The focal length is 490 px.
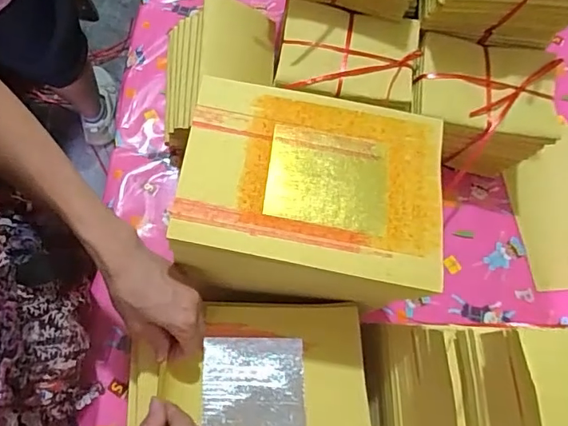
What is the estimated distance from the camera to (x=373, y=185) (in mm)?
447

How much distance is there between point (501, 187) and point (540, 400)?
44.0cm

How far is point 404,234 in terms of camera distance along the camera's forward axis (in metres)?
0.438

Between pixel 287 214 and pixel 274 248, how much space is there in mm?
32

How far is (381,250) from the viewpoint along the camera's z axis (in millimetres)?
430

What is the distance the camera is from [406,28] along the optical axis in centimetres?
60.3

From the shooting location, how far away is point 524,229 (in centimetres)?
72.1

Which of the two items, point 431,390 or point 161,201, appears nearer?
point 431,390

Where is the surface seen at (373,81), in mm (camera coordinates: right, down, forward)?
(104, -159, 591)

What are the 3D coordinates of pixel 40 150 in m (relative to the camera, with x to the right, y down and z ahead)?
(-0.202, -0.051, 0.375)

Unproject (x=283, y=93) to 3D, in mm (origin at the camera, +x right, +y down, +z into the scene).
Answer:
(-2, -113, 453)

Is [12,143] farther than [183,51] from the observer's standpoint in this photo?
No

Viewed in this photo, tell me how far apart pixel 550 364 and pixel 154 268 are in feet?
0.954

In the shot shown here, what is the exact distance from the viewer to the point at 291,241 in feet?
1.368

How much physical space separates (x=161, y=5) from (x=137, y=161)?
0.259m

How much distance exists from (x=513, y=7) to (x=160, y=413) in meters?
0.556

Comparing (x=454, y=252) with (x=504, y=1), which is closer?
(x=504, y=1)

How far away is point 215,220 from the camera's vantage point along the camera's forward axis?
40.8 cm

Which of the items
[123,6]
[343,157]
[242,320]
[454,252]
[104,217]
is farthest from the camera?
[123,6]

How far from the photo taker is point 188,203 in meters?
0.406

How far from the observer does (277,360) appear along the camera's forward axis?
52.9 centimetres

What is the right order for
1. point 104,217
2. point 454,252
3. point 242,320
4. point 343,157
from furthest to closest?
point 454,252
point 242,320
point 343,157
point 104,217

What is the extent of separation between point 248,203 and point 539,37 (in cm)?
43.3
